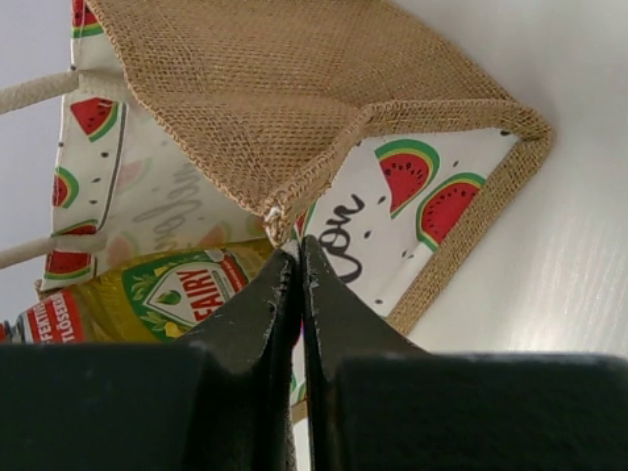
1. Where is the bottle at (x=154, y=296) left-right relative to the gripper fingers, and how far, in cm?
Left by 8.6 cm
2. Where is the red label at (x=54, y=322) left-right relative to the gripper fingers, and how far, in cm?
Left by 12.3 cm
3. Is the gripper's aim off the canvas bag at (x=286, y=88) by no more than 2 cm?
Yes
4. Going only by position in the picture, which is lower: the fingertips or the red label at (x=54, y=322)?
The red label at (x=54, y=322)
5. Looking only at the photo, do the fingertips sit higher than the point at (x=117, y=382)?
Yes
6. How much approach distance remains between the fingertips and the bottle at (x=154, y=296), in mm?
56 mm
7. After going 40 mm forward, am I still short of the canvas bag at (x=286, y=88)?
Yes
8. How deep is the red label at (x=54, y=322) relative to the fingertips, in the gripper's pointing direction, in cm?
2.6 cm
